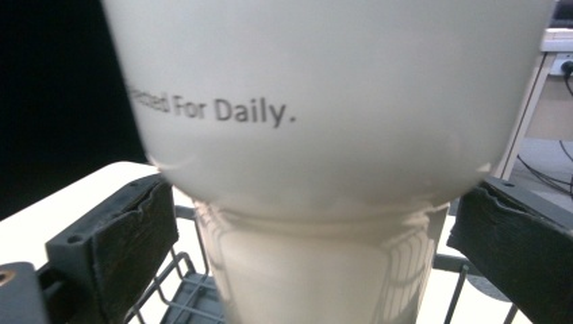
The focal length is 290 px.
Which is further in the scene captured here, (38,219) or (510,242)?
(38,219)

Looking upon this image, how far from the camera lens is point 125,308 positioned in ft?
0.222

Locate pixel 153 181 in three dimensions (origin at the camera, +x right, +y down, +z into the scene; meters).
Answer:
(-0.037, 0.006, 0.083)

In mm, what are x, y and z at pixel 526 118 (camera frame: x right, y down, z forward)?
(1005, -183, 1218)

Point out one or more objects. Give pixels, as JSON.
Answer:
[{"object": "tumbler", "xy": [325, 101]}]

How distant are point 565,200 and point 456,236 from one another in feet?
5.922

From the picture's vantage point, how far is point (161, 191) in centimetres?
8.2

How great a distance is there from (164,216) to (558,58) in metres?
1.512

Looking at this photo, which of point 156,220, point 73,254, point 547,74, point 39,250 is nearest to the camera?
point 73,254

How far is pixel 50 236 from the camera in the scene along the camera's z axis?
1.127ft

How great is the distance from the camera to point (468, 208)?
8.2cm

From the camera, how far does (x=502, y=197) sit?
7.5 cm

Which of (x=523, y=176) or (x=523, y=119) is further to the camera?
(x=523, y=176)

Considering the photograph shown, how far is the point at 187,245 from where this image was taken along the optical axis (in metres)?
0.322

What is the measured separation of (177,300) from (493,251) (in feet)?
0.727

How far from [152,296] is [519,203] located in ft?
0.934

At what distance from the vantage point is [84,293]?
0.197 feet

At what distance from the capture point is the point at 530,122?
48.69 inches
